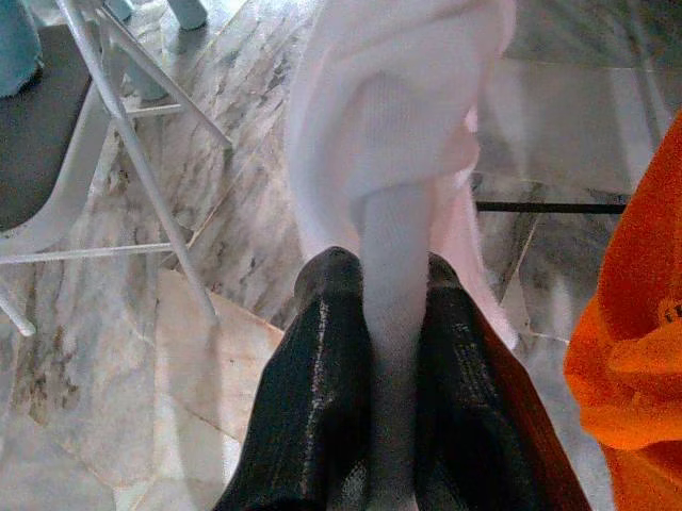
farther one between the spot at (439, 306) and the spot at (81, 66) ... The spot at (81, 66).
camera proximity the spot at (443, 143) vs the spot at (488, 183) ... The spot at (443, 143).
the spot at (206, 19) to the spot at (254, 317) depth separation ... 29.7 centimeters.
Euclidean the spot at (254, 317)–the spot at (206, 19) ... 79.4 centimeters.
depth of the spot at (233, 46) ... 104.7 centimeters.
